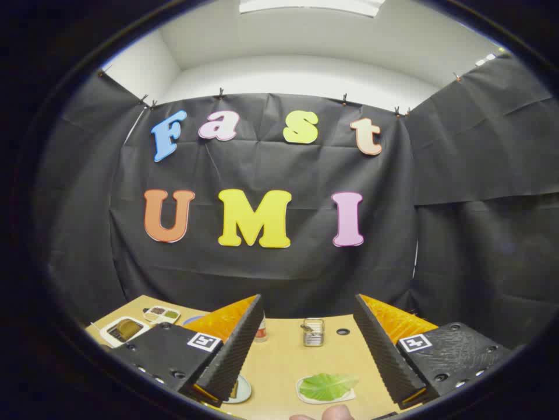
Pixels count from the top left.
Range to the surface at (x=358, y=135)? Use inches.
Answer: 36.9 in
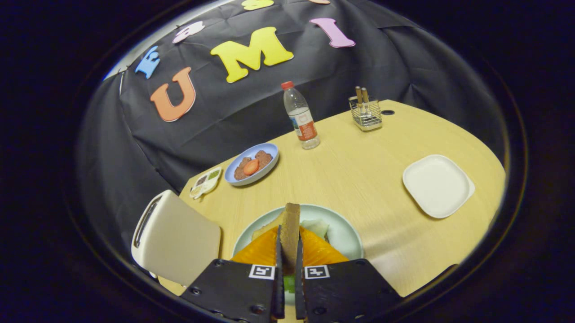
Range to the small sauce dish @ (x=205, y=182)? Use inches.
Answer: 20.0 in
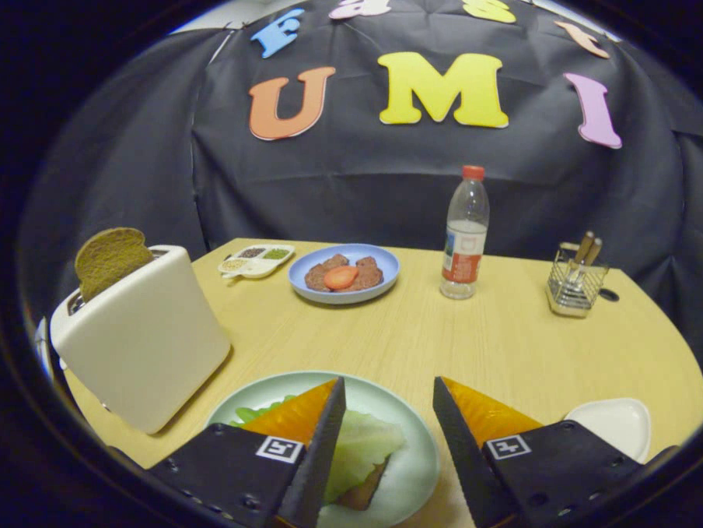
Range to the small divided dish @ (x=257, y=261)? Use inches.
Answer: 22.9 in
